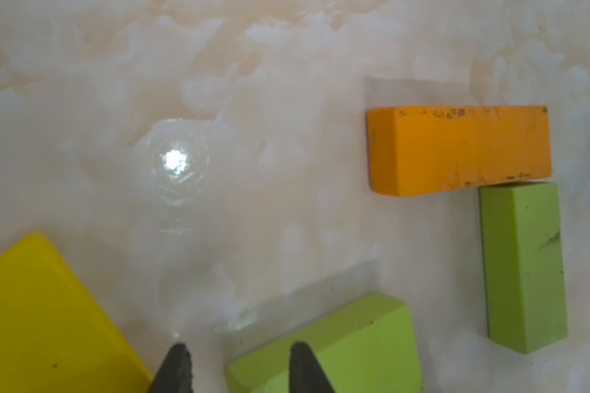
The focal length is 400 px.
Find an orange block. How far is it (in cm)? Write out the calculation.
Location: (438, 149)
Endpoints: (456, 107), (461, 187)
Span in the image = sqrt((461 - 456)^2 + (187 - 107)^2) = 80 px
Actual span ≈ 2.7 cm
Distance = focal length * actual span / span in the image = 400 * 2.7 / 80 = 13.5 cm
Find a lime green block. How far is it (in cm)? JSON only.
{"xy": [363, 342], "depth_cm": 11.9}
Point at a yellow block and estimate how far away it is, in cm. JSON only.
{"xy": [18, 350], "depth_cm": 8.3}
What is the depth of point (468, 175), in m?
0.14
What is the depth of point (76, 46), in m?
0.10
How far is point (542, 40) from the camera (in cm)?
19.1
